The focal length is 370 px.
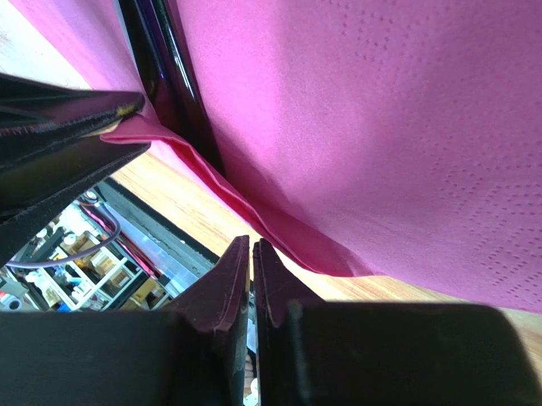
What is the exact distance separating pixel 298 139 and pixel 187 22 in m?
0.044

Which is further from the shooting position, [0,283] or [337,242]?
[0,283]

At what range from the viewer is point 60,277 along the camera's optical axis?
4.007 m

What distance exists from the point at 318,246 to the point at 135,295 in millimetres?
4708

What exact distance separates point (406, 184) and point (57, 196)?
4.77 inches

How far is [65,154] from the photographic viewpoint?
0.446ft

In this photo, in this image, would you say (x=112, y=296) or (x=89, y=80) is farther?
(x=112, y=296)

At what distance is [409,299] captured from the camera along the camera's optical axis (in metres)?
0.140

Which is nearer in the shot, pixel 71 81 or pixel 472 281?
pixel 472 281

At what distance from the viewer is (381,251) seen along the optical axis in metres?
0.122

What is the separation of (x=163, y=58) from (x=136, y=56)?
0.014 m

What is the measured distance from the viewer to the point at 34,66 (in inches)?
10.05

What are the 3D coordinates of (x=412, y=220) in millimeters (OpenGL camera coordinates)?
(38, -5, -100)

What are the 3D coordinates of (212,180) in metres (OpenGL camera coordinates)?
(-0.023, 0.009, -0.141)

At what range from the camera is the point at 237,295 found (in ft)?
0.293

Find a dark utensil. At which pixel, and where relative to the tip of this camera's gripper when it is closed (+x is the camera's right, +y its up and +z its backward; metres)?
(166, 76), offset (-0.027, 0.060, 0.027)

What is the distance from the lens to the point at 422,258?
0.111 meters

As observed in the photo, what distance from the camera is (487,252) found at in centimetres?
9.1
